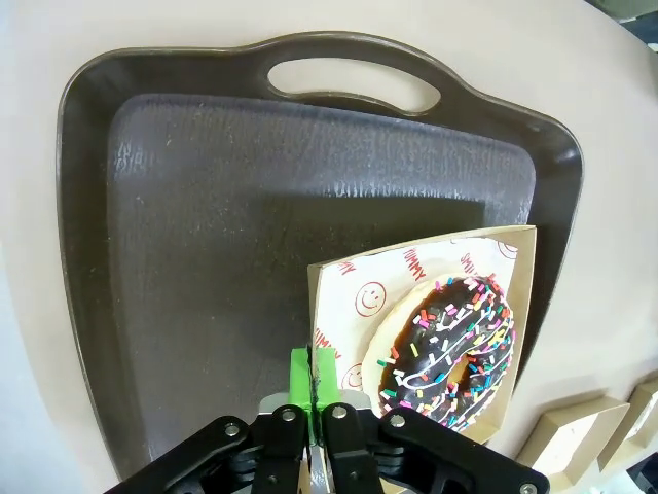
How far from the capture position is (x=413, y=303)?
16.3 cm

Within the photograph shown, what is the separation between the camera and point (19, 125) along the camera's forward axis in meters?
0.16

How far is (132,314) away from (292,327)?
0.327 ft

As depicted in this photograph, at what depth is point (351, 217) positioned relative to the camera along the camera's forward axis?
205 millimetres

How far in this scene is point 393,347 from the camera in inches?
6.45

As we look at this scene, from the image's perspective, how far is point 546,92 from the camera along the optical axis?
19.9 cm

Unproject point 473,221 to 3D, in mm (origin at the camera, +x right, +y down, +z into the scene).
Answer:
(93, -20, 216)

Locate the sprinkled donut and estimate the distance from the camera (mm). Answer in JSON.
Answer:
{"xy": [422, 360], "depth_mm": 164}

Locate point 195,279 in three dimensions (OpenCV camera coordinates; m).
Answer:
(-0.072, 0.014, 0.204)

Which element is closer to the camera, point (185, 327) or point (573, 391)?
point (185, 327)

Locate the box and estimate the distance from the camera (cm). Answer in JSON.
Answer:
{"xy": [432, 262], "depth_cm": 16.7}

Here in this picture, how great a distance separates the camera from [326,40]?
14.1 centimetres

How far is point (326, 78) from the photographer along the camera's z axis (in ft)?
0.58

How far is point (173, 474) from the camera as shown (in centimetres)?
7.3

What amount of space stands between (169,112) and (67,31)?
86 millimetres

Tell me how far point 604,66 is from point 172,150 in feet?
1.00

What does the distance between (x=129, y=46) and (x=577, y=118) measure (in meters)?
0.29

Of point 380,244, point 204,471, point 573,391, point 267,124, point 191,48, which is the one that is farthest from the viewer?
point 573,391

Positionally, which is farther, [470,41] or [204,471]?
[470,41]
